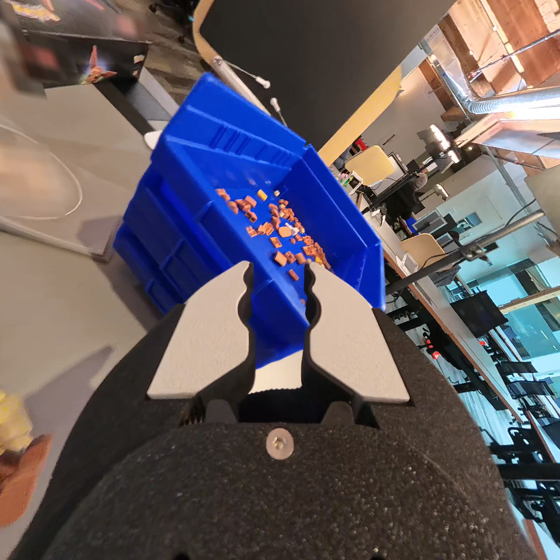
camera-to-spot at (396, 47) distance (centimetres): 40.9
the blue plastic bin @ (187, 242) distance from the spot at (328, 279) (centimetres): 14.9
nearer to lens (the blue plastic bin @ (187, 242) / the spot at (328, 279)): spot at (328, 279)
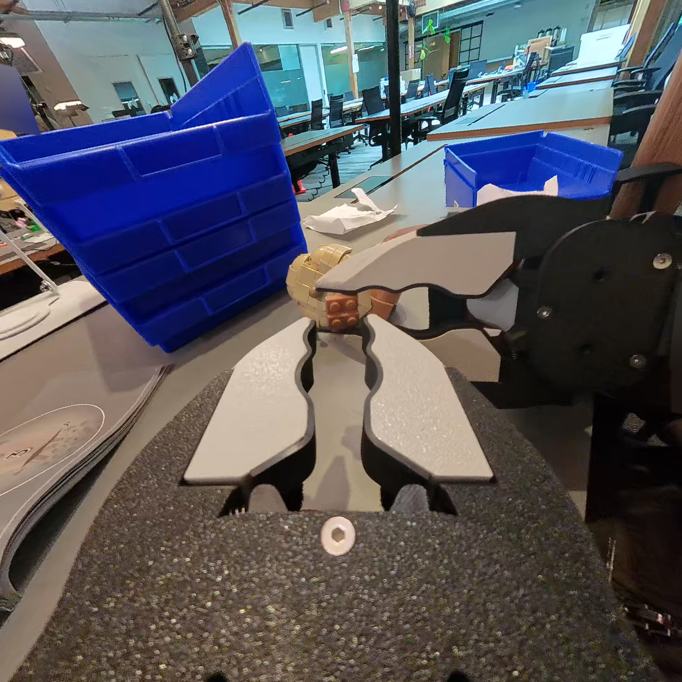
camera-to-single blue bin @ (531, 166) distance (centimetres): 66.8
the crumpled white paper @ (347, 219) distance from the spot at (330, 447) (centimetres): 37.2
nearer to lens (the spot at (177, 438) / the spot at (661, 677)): spot at (661, 677)
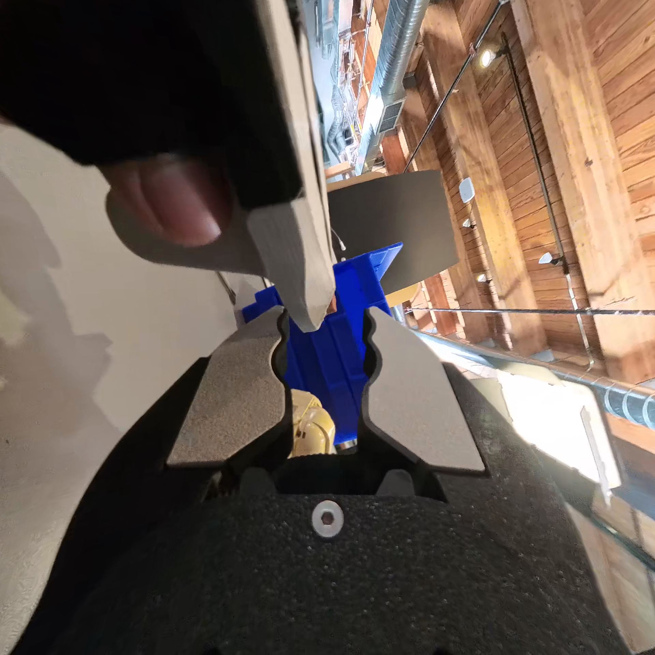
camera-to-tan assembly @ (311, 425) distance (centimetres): 21.1
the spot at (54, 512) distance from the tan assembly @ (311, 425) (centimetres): 14.4
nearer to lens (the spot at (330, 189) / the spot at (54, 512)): spot at (54, 512)
